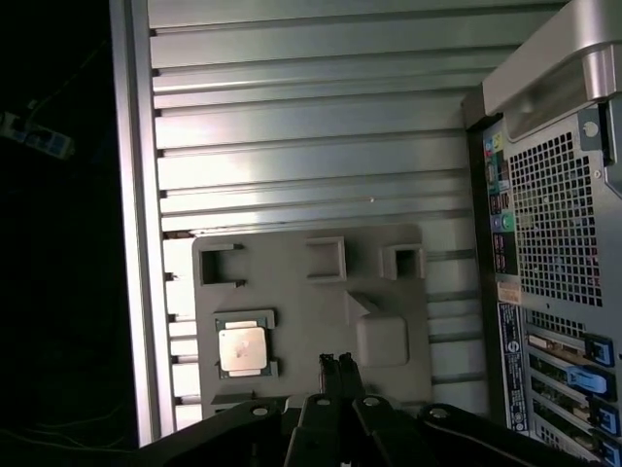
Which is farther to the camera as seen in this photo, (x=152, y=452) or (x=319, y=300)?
(x=319, y=300)

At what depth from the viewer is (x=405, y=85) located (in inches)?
14.68

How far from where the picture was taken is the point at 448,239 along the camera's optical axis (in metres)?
0.371

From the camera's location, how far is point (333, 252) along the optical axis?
36.3 cm

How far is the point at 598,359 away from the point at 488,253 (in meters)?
0.139

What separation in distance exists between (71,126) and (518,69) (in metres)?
1.300

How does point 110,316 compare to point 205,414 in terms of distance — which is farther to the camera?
point 110,316

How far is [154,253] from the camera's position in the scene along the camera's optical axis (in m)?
0.370

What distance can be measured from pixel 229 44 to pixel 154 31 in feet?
0.251

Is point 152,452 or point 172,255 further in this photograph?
point 172,255

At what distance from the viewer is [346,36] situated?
0.374 meters

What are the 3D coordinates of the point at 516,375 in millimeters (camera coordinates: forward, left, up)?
(352, -192, -124)

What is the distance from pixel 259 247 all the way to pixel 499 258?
22.0 cm

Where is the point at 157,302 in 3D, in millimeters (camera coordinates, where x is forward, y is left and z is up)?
(369, 145, -59)

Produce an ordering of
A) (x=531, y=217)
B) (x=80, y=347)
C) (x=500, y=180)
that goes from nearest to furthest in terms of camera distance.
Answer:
(x=531, y=217) → (x=500, y=180) → (x=80, y=347)

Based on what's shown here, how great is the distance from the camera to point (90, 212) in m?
1.186

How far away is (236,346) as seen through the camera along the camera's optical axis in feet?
1.142

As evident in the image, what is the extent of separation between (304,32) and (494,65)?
188 mm

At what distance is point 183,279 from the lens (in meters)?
0.371

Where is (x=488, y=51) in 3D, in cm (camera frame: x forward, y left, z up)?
(37.3, -17.5, 18.6)

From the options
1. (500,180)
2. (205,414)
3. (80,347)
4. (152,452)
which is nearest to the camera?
(152,452)

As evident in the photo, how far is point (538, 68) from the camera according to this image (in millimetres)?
247

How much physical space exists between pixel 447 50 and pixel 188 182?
284 mm
